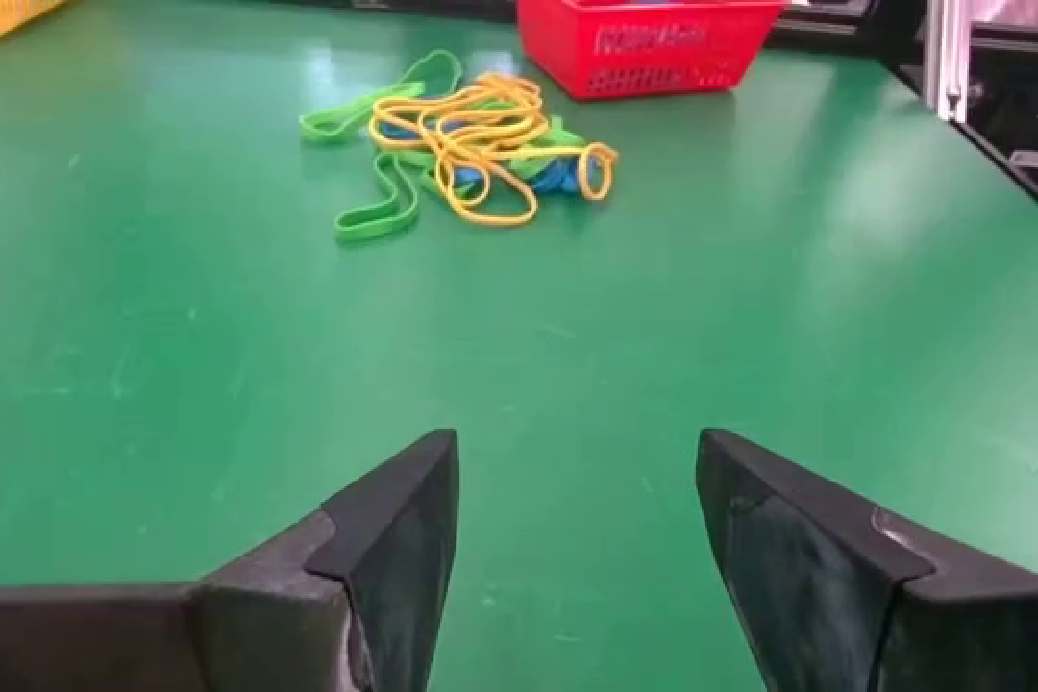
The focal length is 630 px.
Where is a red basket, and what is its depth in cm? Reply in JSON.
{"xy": [633, 49], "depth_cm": 36.8}
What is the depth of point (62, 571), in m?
0.151
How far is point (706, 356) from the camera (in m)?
0.227
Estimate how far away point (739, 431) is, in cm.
20.2
